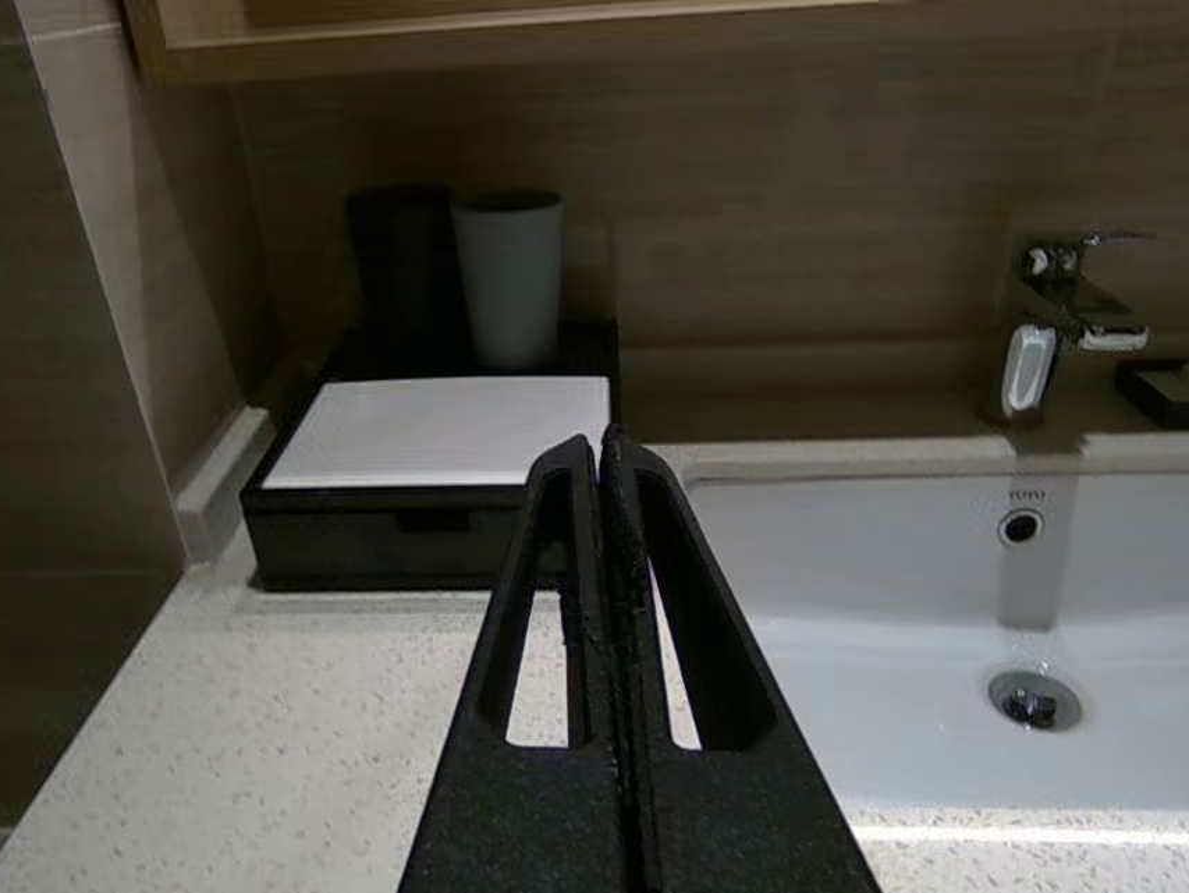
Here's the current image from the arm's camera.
Prompt: teleop here, will the light grey cylindrical cup at pixel (506, 220) fit between the pads at 2.6 centimeters open? (Y/N)
Response: N

Prompt: So how long's the light grey cylindrical cup at pixel (506, 220)? [cm]
Response: 12.4 centimeters

